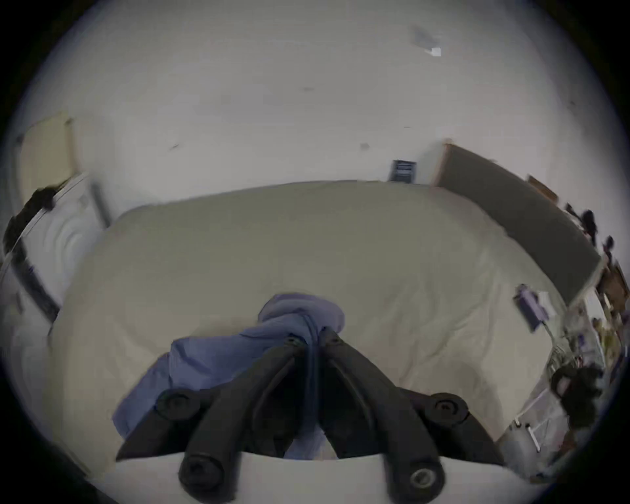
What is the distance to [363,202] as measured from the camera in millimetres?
734

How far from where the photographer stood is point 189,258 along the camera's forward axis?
44.6cm

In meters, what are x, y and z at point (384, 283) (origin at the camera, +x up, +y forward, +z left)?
(-0.072, 0.408, -0.159)

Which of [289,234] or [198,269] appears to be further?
[289,234]

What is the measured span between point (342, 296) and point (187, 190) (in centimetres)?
93.7

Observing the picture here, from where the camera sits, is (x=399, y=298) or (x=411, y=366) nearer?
(x=411, y=366)

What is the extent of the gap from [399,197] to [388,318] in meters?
0.660

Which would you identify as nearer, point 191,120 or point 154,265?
point 154,265

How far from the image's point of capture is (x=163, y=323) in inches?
11.43

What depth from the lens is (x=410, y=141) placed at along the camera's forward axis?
0.912 m

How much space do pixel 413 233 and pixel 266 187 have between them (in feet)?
2.267

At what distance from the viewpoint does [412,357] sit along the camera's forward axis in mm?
277

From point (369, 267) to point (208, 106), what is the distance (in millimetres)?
949

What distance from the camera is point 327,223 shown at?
595mm

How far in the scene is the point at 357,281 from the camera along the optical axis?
411 mm

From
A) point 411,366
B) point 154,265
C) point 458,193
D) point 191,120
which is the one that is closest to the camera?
point 411,366

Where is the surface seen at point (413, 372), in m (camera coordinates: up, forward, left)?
(-0.211, 0.256, -0.173)

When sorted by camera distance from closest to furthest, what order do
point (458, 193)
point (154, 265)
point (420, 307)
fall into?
1. point (420, 307)
2. point (154, 265)
3. point (458, 193)

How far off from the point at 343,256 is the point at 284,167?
0.636 metres

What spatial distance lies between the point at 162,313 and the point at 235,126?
81.5 cm

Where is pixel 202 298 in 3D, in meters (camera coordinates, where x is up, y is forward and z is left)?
(-0.100, 0.351, 0.247)

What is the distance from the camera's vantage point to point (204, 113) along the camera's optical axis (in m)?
0.595

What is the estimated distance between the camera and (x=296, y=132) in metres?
0.775
